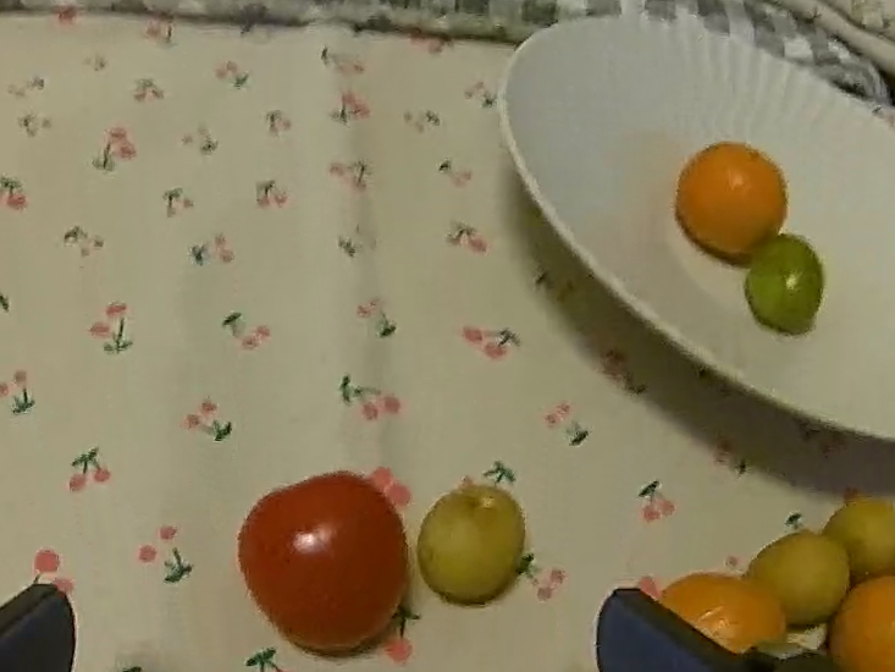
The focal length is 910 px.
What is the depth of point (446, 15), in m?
0.36
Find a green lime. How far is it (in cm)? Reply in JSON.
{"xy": [785, 271], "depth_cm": 28.0}
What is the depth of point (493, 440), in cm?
25.0
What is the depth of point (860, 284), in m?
0.31
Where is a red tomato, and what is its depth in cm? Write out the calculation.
Position in the image: (324, 552)
Edge pixels: (300, 483), (356, 649)
Span in the image = sqrt((356 - 300)^2 + (649 - 483)^2) = 175 px
Physical span: about 4.0 cm
Depth = focal length * physical span / span in the image = 910 * 4.0 / 175 = 20.8 cm
